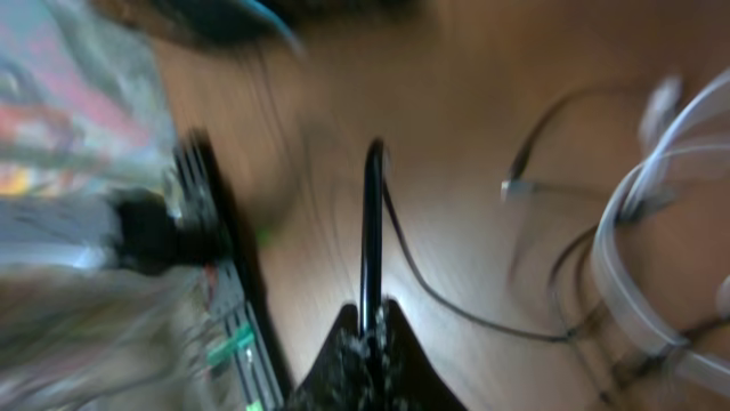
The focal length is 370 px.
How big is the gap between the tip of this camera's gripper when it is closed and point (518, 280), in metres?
0.277

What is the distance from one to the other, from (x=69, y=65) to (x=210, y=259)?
25.14 inches

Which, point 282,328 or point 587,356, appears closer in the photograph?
point 587,356

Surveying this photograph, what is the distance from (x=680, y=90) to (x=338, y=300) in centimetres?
37.0

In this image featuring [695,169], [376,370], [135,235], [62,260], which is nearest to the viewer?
[376,370]

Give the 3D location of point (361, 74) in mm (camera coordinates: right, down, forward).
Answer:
(-1, -161, 462)

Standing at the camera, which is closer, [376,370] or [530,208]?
[376,370]

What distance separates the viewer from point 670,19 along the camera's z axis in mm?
305

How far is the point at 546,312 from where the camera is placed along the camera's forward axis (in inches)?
12.40

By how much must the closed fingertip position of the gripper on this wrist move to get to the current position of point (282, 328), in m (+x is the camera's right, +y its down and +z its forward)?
(-0.098, 0.119, 0.363)

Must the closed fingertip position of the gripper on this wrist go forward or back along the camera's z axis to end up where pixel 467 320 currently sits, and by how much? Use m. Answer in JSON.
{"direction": "forward", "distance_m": 0.253}

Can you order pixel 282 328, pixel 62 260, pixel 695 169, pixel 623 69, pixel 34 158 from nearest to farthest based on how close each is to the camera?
pixel 695 169 < pixel 623 69 < pixel 62 260 < pixel 282 328 < pixel 34 158

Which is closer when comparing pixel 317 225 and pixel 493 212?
pixel 493 212

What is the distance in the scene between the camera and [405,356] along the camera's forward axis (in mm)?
71

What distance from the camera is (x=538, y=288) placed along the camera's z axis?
321 millimetres

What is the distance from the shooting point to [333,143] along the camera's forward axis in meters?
0.467

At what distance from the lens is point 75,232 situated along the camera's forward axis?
358 millimetres

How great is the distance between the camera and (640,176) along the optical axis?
0.975ft

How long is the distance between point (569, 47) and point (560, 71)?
0.078 ft

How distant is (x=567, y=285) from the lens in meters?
0.310

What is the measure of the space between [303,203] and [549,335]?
0.305 metres

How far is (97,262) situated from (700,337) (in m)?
0.514

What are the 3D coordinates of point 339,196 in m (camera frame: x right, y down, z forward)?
(-0.027, -0.008, 0.447)

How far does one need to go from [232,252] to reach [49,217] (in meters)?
0.196

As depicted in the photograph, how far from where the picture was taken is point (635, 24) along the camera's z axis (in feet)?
1.039

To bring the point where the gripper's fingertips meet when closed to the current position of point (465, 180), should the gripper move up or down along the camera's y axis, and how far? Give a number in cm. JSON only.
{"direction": "up", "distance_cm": 5.8}

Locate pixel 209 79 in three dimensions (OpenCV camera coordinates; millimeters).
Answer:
(-260, -213, 629)
